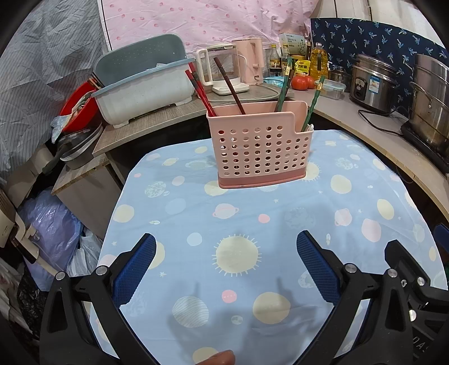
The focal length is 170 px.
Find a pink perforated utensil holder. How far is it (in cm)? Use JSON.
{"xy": [259, 146], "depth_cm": 27.9}
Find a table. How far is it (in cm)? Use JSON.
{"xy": [281, 225], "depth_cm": 26.3}
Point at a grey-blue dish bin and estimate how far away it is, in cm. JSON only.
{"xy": [146, 90], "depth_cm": 50.0}
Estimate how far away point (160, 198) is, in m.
0.338
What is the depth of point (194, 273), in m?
0.220
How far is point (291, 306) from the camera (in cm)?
16.6
